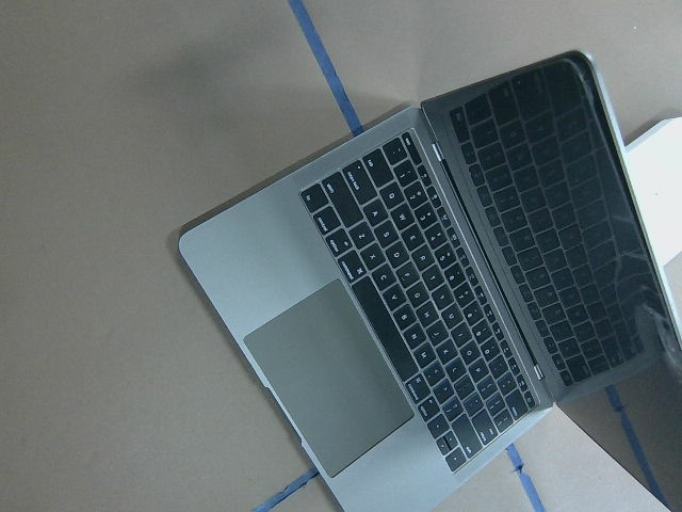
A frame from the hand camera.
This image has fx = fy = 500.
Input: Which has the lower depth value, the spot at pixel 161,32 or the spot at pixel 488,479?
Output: the spot at pixel 161,32
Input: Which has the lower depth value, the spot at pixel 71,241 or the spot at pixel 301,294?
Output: the spot at pixel 71,241
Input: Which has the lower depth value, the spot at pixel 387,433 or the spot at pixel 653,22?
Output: the spot at pixel 387,433
